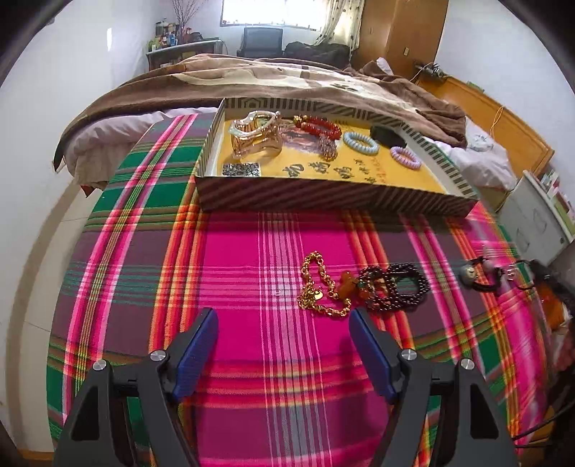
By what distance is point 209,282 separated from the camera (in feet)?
0.45

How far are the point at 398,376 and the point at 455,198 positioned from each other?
221 mm

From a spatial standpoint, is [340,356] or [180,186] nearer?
[340,356]

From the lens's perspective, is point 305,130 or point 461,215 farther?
point 305,130

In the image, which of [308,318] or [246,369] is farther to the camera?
[308,318]

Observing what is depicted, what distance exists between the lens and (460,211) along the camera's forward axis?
211 millimetres

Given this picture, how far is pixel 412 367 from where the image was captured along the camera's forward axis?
2.53 inches

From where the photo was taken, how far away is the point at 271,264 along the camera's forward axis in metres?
0.15

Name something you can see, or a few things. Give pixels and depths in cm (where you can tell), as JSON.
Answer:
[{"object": "yellow floor", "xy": [326, 170], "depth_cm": 22.2}, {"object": "dark bead bracelet", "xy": [399, 287]}, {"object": "gold chain", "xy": [316, 287]}]

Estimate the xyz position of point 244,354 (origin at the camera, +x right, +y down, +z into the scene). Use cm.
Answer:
(-2.3, 5.8, 11.4)

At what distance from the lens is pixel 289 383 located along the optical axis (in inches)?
4.17

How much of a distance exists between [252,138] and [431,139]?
76.0 centimetres

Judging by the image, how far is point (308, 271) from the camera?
151 mm

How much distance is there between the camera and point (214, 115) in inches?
12.06

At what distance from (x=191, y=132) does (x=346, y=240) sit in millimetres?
258

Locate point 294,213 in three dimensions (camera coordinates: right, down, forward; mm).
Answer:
(8, -32, 183)

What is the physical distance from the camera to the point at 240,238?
162 mm

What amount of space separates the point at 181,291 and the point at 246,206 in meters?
0.08
